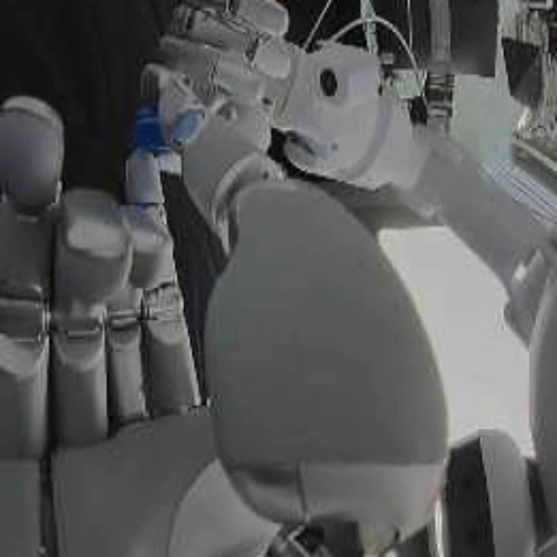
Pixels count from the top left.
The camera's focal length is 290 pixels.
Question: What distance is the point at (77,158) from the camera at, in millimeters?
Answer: I'd say 677 mm.

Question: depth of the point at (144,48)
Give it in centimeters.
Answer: Close to 101.2 cm.

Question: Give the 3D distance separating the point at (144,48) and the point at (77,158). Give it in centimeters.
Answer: I get 64.2 cm.

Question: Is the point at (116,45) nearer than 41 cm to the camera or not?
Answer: nope

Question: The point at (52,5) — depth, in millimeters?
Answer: The depth is 497 mm.

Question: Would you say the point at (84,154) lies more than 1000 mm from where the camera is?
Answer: nope

